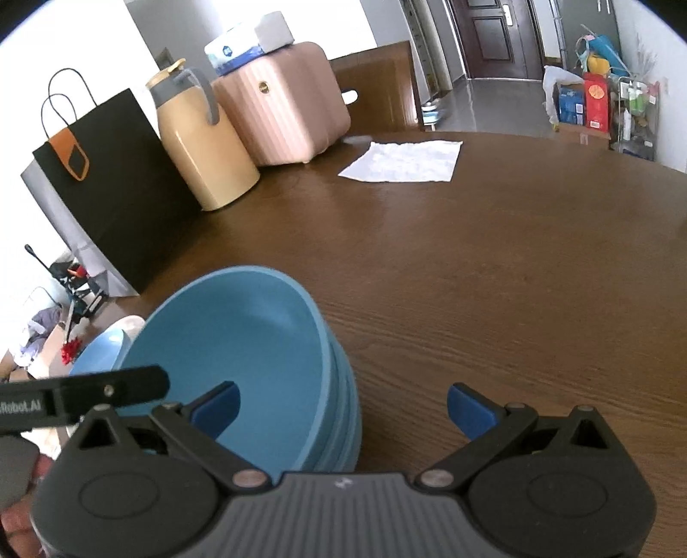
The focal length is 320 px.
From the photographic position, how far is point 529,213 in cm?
29.6

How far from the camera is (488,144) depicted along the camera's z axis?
0.423m

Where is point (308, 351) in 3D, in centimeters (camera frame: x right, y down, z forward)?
(-2.0, 2.4, 17.7)

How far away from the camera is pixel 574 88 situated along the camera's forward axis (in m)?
1.158

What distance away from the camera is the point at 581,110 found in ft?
3.555

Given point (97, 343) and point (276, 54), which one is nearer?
point (97, 343)

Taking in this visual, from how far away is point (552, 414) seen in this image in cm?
17.1

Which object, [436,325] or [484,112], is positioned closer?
[436,325]

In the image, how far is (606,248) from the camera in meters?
0.231

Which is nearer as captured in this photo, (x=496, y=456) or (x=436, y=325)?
(x=496, y=456)

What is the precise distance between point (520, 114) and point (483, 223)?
3.119m

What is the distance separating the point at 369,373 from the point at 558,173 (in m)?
0.361

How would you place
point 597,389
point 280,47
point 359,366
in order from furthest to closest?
point 280,47 → point 359,366 → point 597,389

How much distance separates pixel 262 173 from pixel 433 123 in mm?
2455

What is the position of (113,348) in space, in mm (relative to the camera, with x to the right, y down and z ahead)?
(-335, 56, 370)

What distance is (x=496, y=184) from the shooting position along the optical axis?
13.69 inches

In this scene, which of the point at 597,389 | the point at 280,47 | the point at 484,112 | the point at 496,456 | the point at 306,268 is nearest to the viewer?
the point at 496,456

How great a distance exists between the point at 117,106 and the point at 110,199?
19.5cm

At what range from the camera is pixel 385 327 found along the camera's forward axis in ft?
0.879

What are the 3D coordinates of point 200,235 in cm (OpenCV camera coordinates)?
(-27.4, -14.1, 55.0)

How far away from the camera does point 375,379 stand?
23.9cm

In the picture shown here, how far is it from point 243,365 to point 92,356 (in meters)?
0.358

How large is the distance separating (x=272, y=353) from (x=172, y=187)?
552 mm
